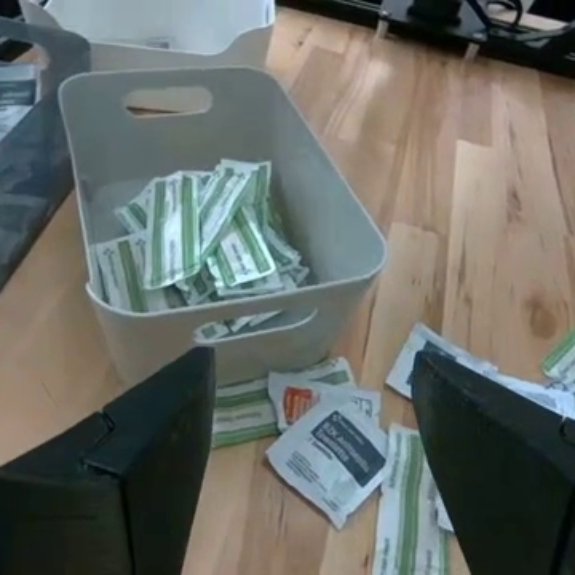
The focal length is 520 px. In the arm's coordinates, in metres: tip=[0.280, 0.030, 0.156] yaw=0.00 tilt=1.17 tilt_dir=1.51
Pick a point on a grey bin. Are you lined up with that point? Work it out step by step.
Grey bin: at (361, 232)
Spot straight below the gripper: below the picture
Offset right in the picture: about 0.044 m
Offset up in the picture: about 0.146 m
Picture right, in the arm's axes = (cos(yaw), sin(yaw)) = (cos(0.00), sin(0.00)) = (1.000, 0.000)
Picture up, in the arm's axes = (-sin(yaw), cos(yaw)) = (0.000, 1.000)
Move = offset right * picture right + offset up * picture up = 0.044 * (1.000, 0.000) + 0.146 * (0.000, 1.000) = (0.044, 0.146) m
Target = tip + move = (0.280, 0.030) + (0.044, 0.146) = (0.324, 0.176) m
Distance to move = sqrt(0.044^2 + 0.146^2) = 0.152 m
Lined up (within 0.02 m)? 0.152 >= 0.02, so no
